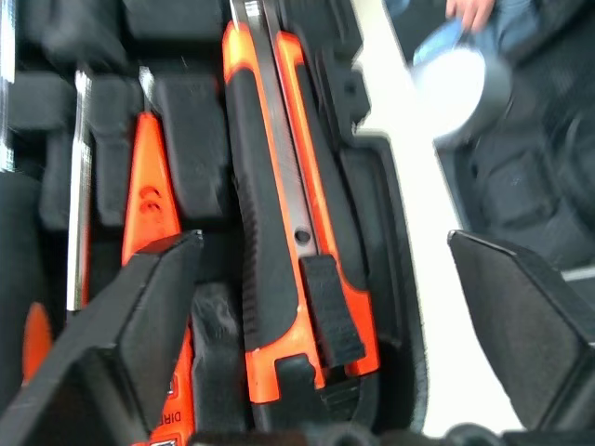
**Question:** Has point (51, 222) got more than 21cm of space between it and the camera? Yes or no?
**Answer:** No

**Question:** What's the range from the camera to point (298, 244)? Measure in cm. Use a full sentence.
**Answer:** The range from the camera to point (298, 244) is 11.1cm.

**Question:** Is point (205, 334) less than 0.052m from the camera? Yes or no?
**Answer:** No

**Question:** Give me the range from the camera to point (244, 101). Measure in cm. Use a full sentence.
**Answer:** Point (244, 101) appears at a camera distance of 11.9cm.

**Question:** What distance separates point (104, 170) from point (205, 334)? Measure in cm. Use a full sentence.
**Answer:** The vector from point (104, 170) to point (205, 334) has a length of 5.9cm.

